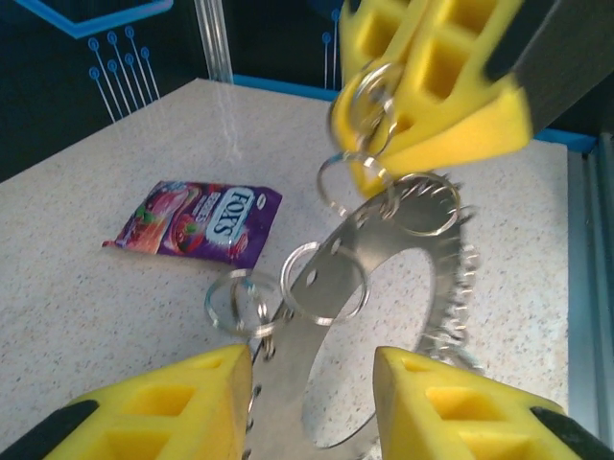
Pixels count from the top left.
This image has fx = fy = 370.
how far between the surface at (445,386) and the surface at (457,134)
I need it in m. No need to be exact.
0.05
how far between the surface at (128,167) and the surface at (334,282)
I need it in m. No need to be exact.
0.52
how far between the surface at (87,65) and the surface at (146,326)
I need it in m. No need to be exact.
0.47
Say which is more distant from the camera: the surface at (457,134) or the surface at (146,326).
surface at (146,326)
